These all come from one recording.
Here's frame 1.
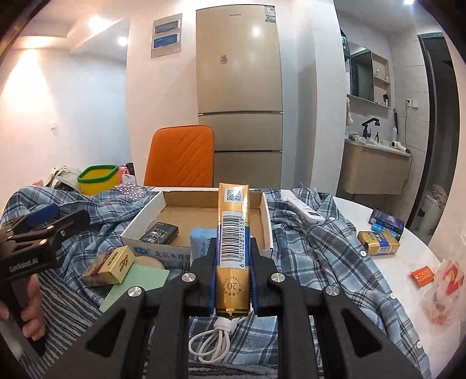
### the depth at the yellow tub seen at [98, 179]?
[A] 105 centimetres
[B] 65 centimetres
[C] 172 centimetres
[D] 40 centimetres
D

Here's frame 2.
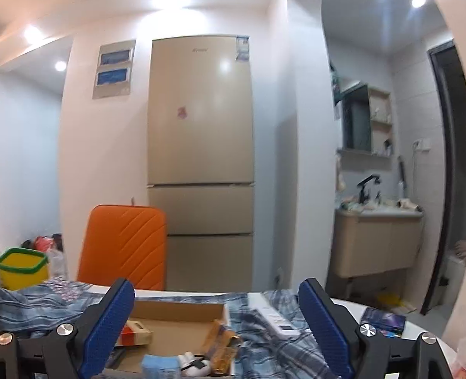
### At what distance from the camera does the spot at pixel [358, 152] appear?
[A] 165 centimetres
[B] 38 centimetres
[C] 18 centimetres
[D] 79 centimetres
A

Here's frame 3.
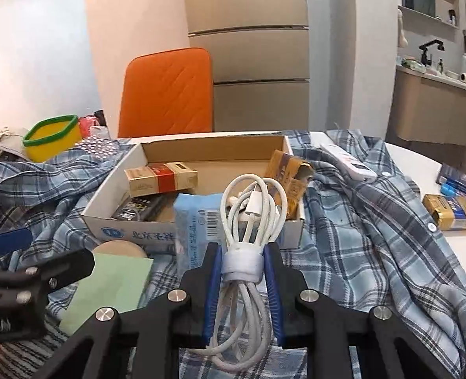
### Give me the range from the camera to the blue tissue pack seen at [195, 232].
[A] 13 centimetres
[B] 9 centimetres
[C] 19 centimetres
C

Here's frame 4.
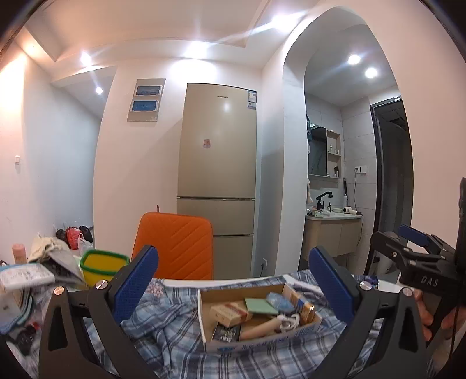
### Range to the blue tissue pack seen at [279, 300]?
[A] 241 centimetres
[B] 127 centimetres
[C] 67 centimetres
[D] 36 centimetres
D

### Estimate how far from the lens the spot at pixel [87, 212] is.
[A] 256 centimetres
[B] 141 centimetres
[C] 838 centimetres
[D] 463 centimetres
A

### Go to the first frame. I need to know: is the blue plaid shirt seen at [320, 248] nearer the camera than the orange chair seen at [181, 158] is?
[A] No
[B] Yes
B

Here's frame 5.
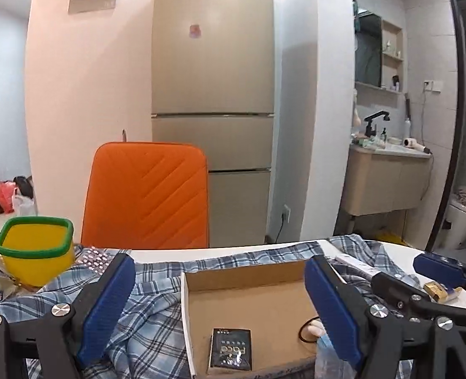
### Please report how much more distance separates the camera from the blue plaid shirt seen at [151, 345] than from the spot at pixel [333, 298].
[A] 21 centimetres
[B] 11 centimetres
A

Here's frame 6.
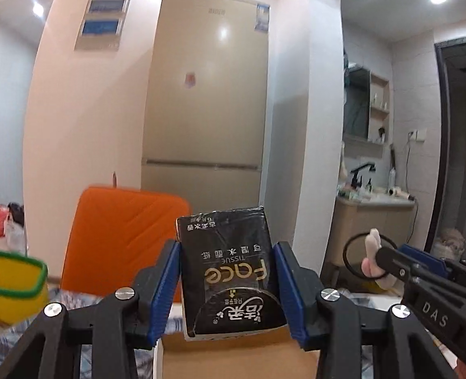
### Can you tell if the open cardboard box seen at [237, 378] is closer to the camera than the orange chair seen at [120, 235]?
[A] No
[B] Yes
B

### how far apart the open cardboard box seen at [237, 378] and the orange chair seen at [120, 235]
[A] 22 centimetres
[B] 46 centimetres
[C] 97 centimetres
B

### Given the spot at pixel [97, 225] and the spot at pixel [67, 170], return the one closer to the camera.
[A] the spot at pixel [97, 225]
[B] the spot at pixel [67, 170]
A

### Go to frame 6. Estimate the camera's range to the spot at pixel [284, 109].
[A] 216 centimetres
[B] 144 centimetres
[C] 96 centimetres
B

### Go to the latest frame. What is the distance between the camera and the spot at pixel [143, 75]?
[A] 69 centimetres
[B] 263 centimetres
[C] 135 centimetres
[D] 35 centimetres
C

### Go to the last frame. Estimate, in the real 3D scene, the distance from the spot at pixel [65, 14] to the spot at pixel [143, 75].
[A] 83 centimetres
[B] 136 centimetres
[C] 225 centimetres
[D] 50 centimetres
A

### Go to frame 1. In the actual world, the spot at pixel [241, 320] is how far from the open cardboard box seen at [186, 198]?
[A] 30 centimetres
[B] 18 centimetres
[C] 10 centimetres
A

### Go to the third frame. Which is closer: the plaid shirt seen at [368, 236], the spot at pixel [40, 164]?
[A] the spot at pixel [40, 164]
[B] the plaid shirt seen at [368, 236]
B

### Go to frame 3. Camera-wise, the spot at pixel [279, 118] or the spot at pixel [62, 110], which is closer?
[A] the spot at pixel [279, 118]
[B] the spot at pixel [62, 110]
A

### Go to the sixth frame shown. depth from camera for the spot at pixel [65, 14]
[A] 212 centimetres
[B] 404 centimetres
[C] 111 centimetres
C

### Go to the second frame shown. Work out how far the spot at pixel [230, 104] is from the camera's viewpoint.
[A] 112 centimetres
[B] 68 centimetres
A

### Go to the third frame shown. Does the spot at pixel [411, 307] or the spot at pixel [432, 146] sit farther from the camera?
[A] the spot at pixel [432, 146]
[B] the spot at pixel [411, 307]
A

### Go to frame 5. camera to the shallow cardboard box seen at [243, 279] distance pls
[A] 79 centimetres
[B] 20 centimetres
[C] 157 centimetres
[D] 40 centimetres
D

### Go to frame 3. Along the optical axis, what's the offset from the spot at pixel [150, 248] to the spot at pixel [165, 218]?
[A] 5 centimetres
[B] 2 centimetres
A

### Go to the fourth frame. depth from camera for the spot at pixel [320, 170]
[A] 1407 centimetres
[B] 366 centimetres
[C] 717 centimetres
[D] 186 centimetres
D

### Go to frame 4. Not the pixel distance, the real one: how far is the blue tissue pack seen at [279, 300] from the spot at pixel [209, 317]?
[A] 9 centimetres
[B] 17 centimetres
B

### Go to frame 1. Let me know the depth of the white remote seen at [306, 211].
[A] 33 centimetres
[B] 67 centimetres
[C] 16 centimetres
A

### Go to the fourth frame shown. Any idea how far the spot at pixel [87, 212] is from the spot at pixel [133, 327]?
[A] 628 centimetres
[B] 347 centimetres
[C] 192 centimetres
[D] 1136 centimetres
B

